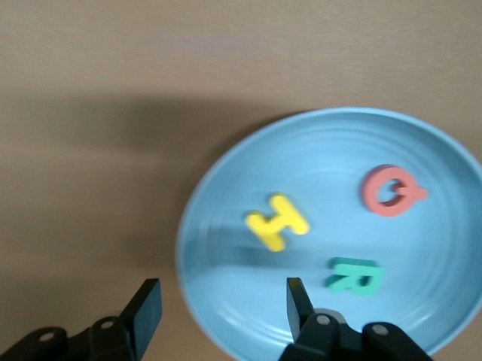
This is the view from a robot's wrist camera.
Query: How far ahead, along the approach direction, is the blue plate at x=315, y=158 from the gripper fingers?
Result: 2.7 cm
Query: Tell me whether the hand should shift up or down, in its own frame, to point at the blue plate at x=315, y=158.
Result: Up
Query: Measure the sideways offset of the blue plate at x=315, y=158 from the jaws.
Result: Right: 5.6 cm
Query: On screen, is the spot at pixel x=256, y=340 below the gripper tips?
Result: Yes
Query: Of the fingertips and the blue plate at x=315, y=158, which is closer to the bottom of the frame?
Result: The fingertips
